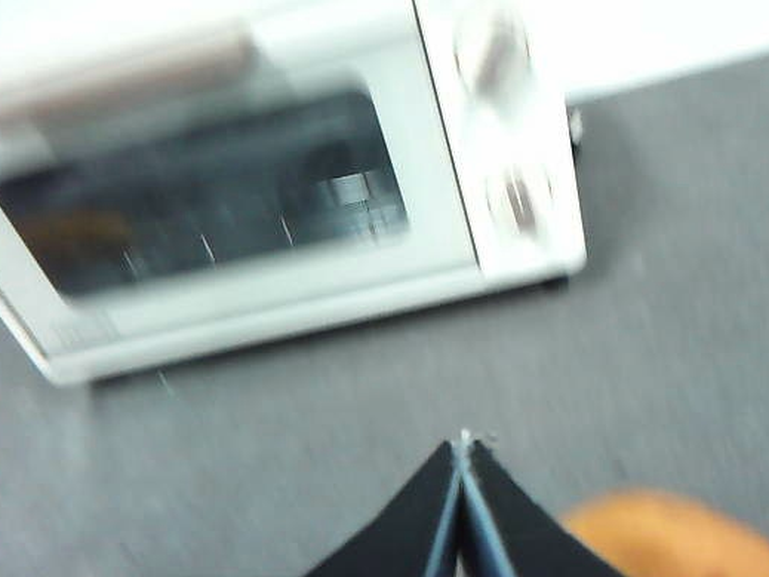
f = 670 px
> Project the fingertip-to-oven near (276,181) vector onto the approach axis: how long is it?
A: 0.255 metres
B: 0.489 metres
A
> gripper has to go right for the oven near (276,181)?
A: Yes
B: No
B
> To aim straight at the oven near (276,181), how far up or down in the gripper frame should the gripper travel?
0.014 metres up
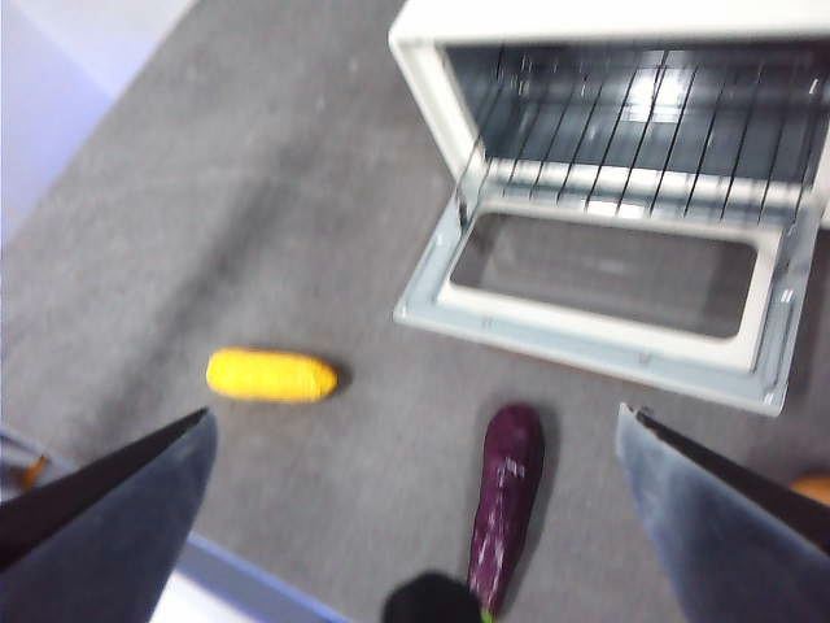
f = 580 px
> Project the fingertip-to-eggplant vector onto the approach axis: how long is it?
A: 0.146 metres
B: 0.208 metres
B
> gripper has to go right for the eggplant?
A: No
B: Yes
B
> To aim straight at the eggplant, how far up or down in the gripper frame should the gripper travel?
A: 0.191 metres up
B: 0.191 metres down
B
